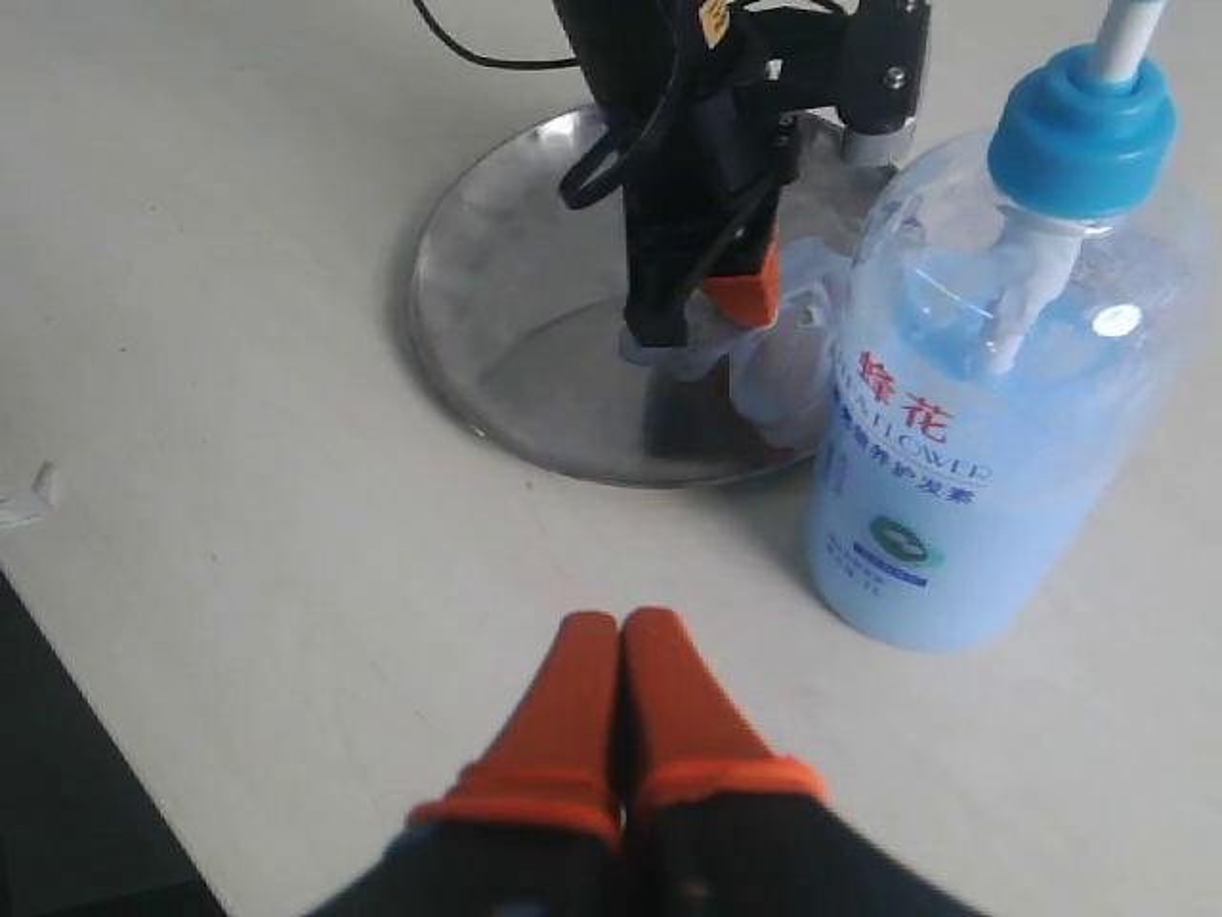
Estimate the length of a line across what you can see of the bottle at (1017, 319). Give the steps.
Real size ≈ 8.4 cm
Edges: (866, 229), (1151, 398)
Apparent size = √((1151 − 866)² + (398 − 229)²) = 331 px
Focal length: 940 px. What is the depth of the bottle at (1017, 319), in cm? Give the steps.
Depth = focal length × real size / apparent size = 940 × 8.4 / 331 = 23.9 cm
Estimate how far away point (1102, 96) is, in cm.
19.8
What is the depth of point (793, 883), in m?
0.064
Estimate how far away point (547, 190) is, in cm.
51.7
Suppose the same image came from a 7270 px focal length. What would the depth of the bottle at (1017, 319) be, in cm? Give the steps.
Depth = focal length × real size / apparent size = 7270 × 8.4 / 331 = 184.5 cm
